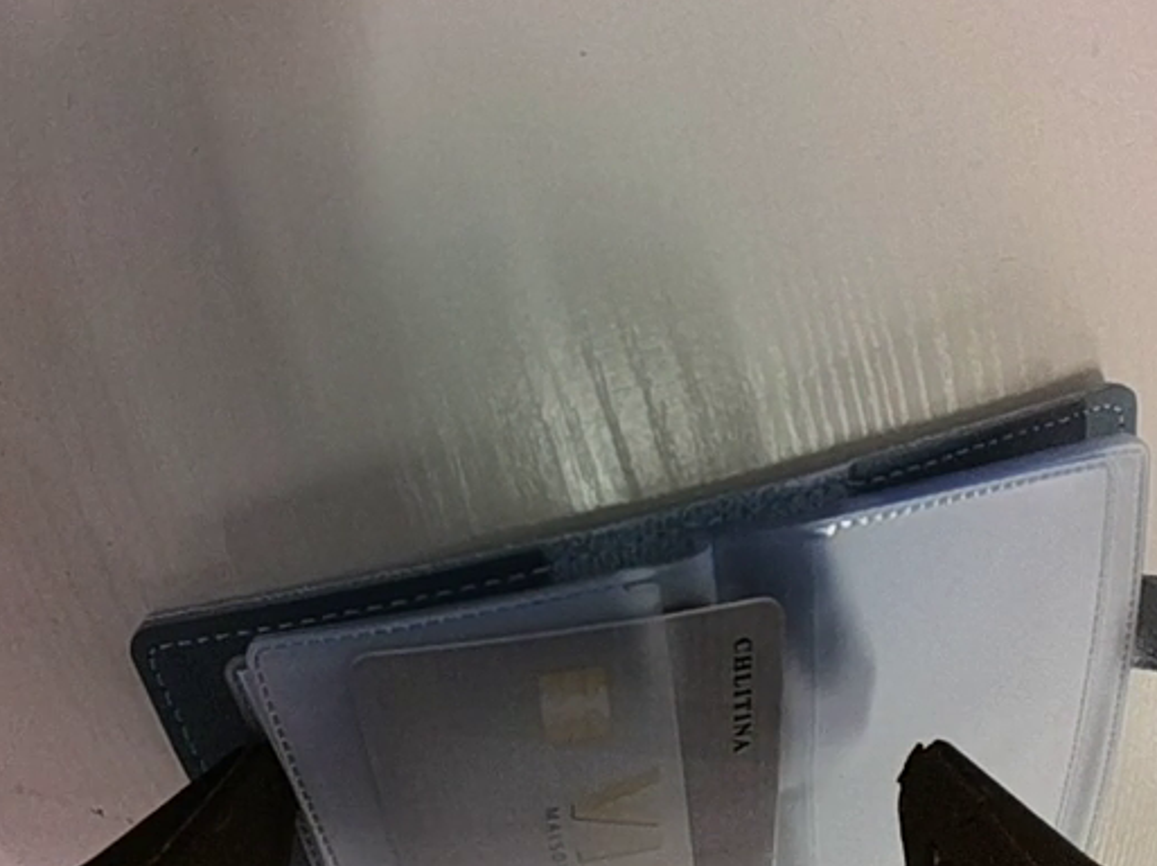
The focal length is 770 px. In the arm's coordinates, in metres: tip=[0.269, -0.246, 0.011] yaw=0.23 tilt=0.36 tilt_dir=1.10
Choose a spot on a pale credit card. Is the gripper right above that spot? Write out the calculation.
Pale credit card: at (567, 779)
Spot straight below the gripper: (587, 800)
Gap right in the image ~ -0.002 m
Gap up in the image ~ 0.005 m
Image right, in the arm's axes = (cos(yaw), sin(yaw)) = (cos(0.23), sin(0.23)) = (0.974, 0.228)
Image up, in the arm's axes = (-sin(yaw), cos(yaw)) = (-0.228, 0.974)
Move = gap right * image right + gap up * image up = -0.002 * (0.974, 0.228) + 0.005 * (-0.228, 0.974) = (-0.003, 0.004) m
New position = tip + move = (0.269, -0.246) + (-0.003, 0.004) = (0.266, -0.242) m
Length of the move = sqrt((-0.003)**2 + 0.004**2) = 0.005 m
Lined up (within 0.02 m)? 0.005 < 0.02, so yes
